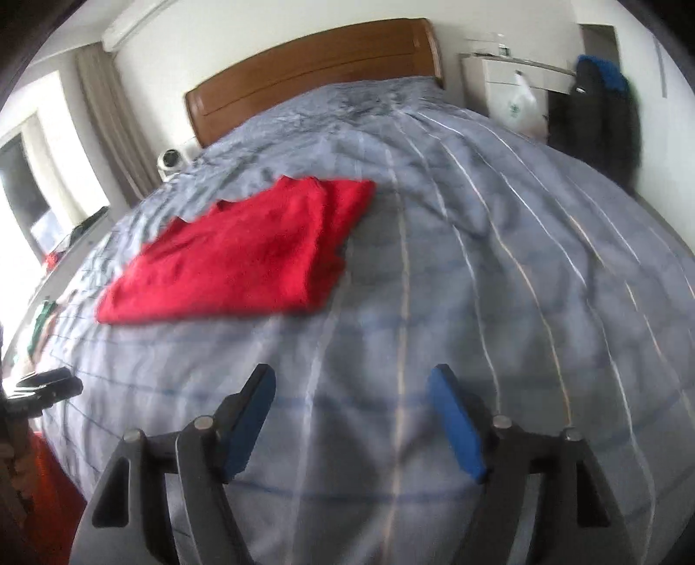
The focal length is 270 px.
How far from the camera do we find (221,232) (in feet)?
0.932

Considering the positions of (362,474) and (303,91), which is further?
(303,91)

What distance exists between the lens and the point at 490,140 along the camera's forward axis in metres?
0.313

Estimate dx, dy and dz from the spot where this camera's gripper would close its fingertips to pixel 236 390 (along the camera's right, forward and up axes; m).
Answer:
(-0.072, 0.019, -0.018)

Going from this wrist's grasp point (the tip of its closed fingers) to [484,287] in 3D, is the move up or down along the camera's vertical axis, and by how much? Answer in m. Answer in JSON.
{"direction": "up", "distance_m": 0.046}

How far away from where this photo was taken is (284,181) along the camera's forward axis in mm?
347

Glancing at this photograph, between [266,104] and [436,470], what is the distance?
1832 mm

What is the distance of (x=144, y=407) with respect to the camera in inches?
5.95

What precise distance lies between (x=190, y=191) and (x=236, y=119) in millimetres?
1213

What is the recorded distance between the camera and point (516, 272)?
17.2cm

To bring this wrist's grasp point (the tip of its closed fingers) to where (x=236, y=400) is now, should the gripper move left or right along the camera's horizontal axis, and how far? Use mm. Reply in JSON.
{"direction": "left", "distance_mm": 41}

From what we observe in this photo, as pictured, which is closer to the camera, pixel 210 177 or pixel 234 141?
pixel 210 177

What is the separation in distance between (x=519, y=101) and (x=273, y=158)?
123.1 centimetres

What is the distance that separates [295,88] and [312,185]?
1450 mm

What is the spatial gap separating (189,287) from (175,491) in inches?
6.93

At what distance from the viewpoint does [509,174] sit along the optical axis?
25.6 cm

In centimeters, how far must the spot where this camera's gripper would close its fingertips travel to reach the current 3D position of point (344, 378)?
1.1

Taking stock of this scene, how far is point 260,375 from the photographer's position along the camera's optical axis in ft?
0.327

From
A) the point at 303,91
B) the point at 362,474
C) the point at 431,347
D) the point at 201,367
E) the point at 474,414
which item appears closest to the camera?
the point at 474,414

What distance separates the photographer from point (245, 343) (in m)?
0.174

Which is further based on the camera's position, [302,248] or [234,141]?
[234,141]

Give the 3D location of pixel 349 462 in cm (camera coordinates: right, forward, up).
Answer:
(-0.1, 10.8, -7.5)

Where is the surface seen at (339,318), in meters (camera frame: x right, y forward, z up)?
(-0.007, 0.171, -0.011)

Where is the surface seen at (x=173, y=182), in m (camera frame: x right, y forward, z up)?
(-0.807, 0.927, 0.537)

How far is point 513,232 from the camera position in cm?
20.1

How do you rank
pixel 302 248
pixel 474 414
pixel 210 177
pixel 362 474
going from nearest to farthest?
1. pixel 474 414
2. pixel 362 474
3. pixel 302 248
4. pixel 210 177

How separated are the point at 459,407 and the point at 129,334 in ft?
1.015
